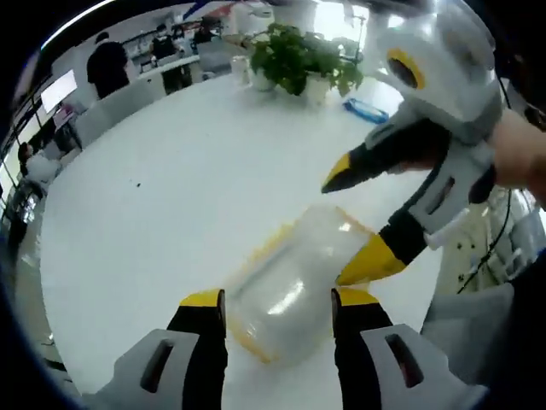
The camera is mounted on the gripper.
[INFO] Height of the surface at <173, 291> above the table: 0.0 centimeters
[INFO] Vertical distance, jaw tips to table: 11.3 centimeters
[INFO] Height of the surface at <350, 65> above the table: 18.1 centimeters
